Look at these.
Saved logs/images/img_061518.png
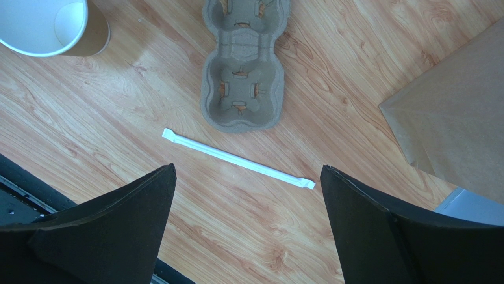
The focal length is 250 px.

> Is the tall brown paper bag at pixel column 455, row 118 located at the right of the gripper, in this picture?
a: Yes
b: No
a
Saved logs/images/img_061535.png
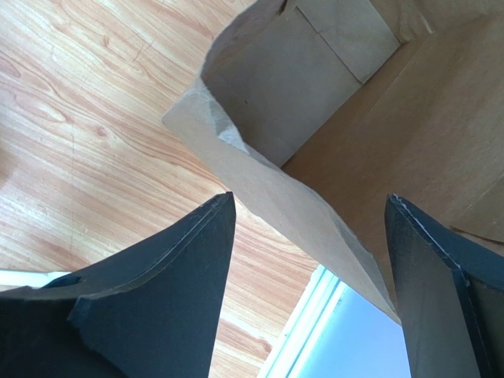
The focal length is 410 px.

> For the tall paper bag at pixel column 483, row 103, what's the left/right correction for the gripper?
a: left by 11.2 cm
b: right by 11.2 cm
b
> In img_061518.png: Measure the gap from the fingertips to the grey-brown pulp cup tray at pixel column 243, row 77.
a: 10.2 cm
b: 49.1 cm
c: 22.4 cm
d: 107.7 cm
c
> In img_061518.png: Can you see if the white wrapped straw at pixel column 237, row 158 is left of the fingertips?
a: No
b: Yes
b
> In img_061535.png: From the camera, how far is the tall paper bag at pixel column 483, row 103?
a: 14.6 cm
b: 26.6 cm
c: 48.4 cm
b
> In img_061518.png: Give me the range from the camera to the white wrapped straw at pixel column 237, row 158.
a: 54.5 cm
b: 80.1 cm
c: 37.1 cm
c
